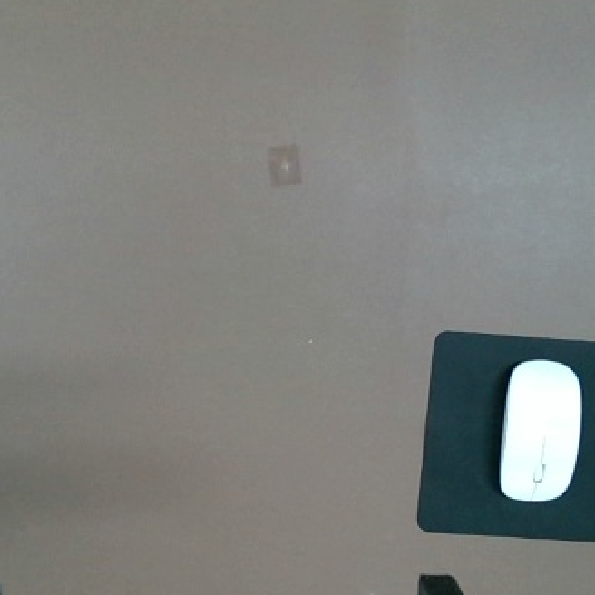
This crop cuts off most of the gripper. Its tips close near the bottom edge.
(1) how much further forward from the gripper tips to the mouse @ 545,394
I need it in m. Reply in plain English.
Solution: The approach depth from the fingertips to the mouse @ 545,394 is about 0.375 m.
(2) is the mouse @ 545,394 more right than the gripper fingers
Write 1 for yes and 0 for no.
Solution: 1
